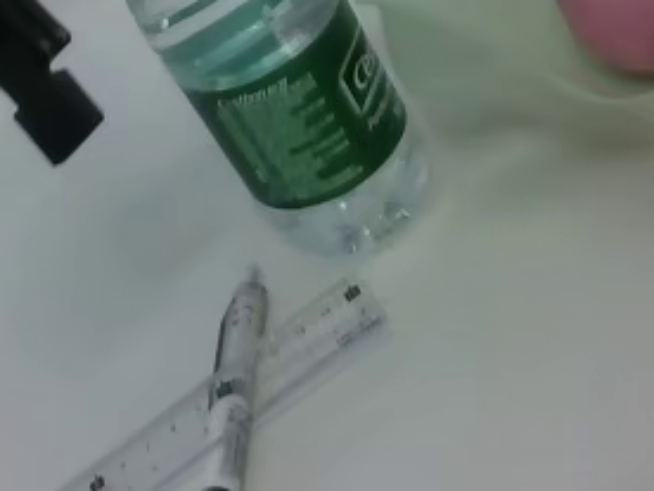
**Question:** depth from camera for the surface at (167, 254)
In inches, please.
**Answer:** Its depth is about 20.7 in.

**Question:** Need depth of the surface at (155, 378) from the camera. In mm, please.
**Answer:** Approximately 481 mm.

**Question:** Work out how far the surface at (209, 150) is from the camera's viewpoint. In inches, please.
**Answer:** Depth: 22.1 in.

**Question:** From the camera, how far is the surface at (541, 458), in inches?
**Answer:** About 15.3 in from the camera.

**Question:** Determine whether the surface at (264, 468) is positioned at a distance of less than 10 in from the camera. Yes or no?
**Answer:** no

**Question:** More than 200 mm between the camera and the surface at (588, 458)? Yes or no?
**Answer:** yes

